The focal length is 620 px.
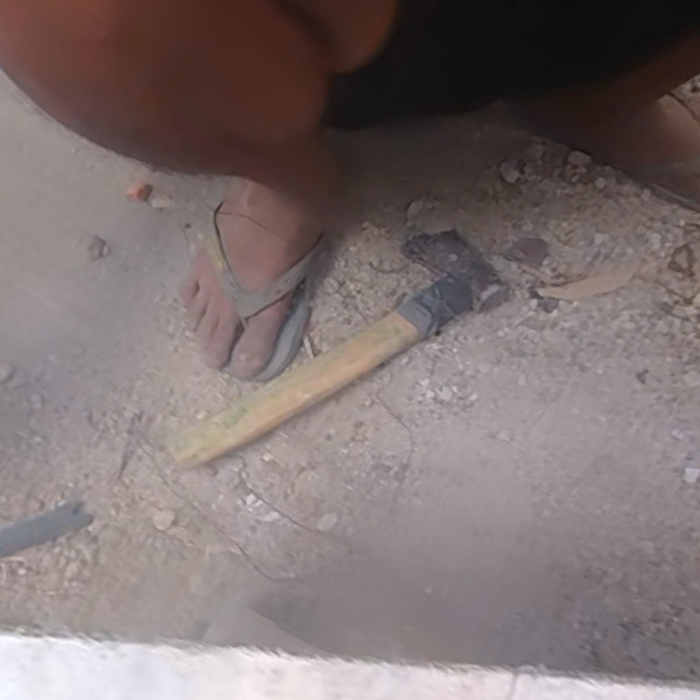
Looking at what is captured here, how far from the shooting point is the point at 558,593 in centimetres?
49.4

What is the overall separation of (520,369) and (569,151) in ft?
0.801

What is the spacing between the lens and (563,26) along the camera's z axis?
0.514 meters

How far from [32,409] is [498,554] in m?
0.411

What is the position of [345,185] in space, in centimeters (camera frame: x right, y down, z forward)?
(-0.4, -15.7, 59.3)

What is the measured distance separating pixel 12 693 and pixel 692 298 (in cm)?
58.6

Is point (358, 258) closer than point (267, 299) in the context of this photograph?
No

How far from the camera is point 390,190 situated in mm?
604

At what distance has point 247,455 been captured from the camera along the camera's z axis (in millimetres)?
523

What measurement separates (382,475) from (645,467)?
224 mm

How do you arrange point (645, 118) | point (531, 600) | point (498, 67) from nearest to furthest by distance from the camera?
point (531, 600)
point (498, 67)
point (645, 118)

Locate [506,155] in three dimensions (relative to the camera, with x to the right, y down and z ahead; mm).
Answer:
(159, -198, 632)

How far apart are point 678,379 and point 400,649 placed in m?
0.331

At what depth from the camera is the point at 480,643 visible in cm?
47.0

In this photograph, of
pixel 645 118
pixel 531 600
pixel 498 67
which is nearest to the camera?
pixel 531 600

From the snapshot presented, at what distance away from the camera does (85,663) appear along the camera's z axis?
21.3 centimetres

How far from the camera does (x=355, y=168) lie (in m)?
0.602

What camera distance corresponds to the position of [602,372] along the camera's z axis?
0.548m

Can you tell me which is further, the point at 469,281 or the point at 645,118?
the point at 645,118

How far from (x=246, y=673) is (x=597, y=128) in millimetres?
609

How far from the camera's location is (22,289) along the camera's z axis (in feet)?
1.894

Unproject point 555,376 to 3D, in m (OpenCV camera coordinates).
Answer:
(0.180, 0.024, 0.543)

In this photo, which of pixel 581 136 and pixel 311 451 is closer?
pixel 311 451
